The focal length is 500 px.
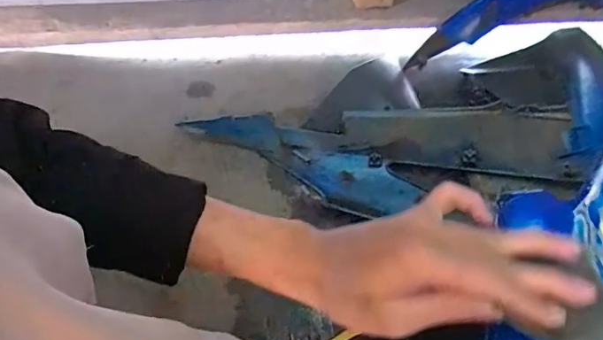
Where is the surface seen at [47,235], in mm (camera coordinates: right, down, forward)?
(-104, 27, 202)

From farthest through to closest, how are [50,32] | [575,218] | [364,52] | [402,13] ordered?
[364,52], [402,13], [50,32], [575,218]

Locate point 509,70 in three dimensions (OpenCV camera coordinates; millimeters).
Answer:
(332, -159, 806)

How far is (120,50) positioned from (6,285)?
70.9cm

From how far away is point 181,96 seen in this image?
31.21 inches

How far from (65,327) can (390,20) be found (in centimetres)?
71.2

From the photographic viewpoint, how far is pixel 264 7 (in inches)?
29.87

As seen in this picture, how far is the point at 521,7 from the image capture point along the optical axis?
2.446ft

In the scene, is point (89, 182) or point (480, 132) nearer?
point (89, 182)

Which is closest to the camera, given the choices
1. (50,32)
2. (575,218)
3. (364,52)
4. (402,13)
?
(575,218)

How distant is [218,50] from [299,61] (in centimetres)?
14.1

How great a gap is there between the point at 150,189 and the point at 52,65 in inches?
20.74

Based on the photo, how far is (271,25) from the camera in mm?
759

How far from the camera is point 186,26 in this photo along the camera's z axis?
2.438ft

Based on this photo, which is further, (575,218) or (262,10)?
(262,10)

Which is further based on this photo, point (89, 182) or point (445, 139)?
point (445, 139)

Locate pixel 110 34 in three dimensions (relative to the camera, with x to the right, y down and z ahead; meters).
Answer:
(-0.280, -0.197, 0.728)

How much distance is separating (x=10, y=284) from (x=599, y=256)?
334 millimetres

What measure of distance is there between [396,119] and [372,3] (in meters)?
0.195

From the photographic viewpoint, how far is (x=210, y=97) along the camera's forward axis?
2.609ft

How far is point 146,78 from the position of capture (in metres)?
0.809

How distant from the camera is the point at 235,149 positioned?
2.437 feet

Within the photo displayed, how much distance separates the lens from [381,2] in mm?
789
